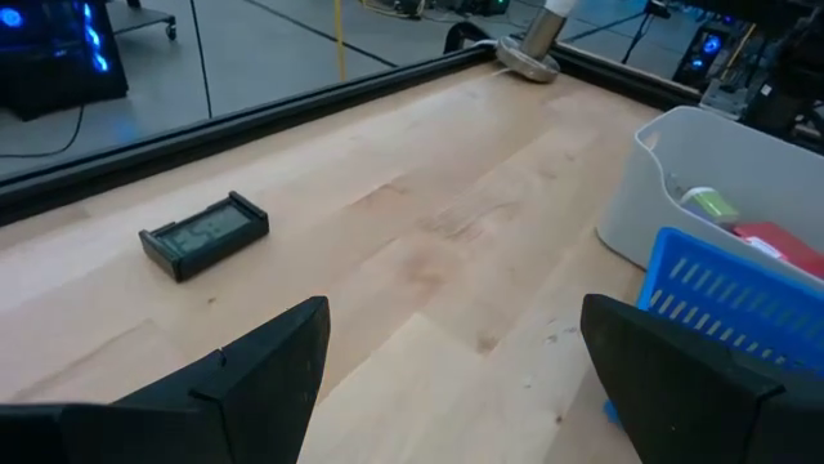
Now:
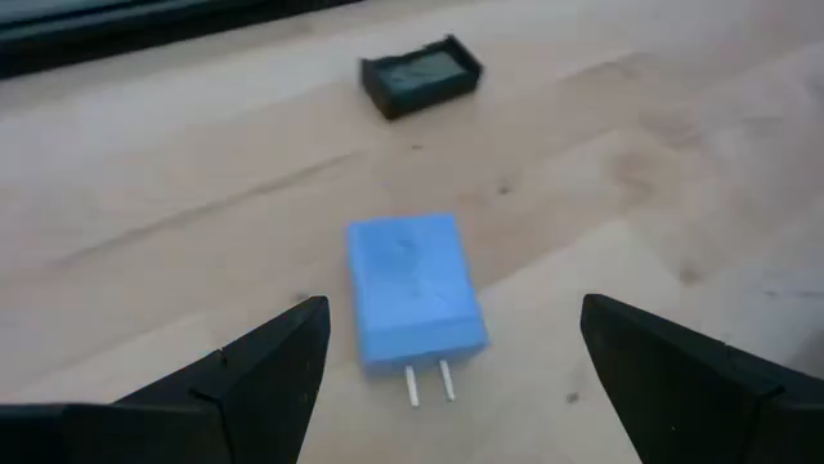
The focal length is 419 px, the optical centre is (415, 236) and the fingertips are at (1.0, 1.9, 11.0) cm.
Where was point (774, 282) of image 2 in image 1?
[551, 328]
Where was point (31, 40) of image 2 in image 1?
out of view
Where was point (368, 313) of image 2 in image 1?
out of view
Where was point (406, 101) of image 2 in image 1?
[193, 260]
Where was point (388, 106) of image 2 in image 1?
[175, 269]
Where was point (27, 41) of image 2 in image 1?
out of view
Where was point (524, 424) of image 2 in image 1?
out of view
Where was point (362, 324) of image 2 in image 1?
out of view
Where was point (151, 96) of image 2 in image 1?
out of view
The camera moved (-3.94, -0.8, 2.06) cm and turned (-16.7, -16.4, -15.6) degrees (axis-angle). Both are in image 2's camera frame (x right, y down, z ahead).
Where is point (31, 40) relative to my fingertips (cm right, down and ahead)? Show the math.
Match in image 1: out of view, so can't triangulate
Estimated depth ≈ 21.2 cm
Right of the camera ≈ -19.6 cm
Down from the camera ≈ -10.0 cm
From the fingertips = (right, down, depth) − fingertips = (-19.6, -10.0, 21.2) − (1.0, 1.9, 11.0) = (-20.6, -11.9, 10.2) cm
Between the fingers? no
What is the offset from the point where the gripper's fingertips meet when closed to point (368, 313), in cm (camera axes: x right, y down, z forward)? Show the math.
Match in image 1: out of view, so can't triangulate
Estimated depth ≈ 15.7 cm
Right of the camera = (x − centre x) × depth / focal length = (368 − 415) × 15.7 / 419 = -1.8 cm
Down from the camera = (y − centre y) × depth / focal length = (313 − 236) × 15.7 / 419 = 2.9 cm
From the fingertips = (right, down, depth) − fingertips = (-1.8, 2.9, 15.7) − (1.0, 1.9, 11.0) = (-2.8, 1.0, 4.7) cm
Between the fingers? no
